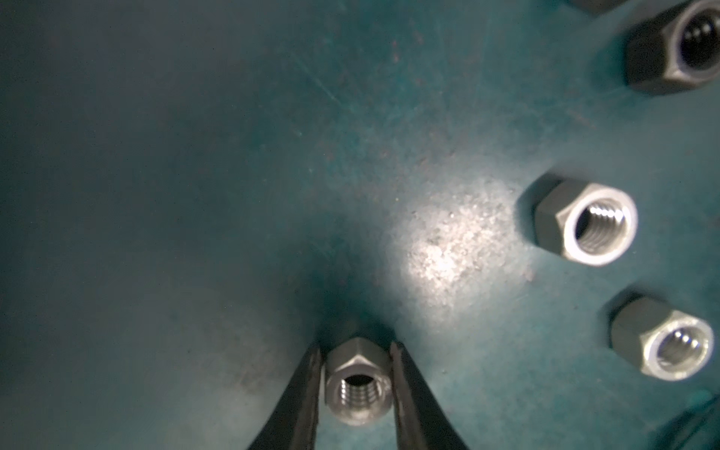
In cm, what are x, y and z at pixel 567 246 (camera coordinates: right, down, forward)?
(6.4, 0.8, 7.6)

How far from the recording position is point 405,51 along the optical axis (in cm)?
7.5

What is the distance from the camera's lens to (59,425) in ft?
0.32

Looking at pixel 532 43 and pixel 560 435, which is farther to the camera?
pixel 560 435

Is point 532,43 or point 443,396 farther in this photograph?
point 443,396

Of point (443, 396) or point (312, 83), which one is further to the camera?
point (443, 396)

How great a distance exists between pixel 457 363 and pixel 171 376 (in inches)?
4.25

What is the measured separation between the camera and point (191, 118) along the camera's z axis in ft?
0.25

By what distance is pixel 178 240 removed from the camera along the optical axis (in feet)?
0.28

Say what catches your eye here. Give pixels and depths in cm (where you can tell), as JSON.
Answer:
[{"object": "black nut", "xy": [674, 51]}, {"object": "silver nut", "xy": [356, 393], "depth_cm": 8.9}]

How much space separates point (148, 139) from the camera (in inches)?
3.08

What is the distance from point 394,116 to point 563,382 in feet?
0.38

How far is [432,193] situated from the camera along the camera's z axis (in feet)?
0.27

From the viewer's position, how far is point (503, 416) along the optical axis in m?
0.10

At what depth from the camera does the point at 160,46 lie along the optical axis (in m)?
0.07

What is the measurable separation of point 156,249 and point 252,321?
3.9cm

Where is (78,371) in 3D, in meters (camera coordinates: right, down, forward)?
(-0.103, 0.053, 0.093)
